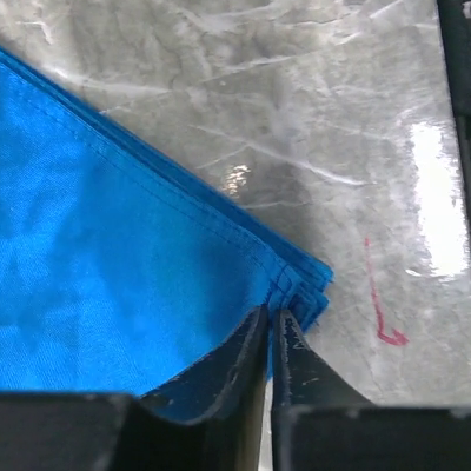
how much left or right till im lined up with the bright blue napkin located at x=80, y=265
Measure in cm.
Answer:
left by 6.5 centimeters
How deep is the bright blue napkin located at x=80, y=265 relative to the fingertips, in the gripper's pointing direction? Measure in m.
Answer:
~0.017 meters
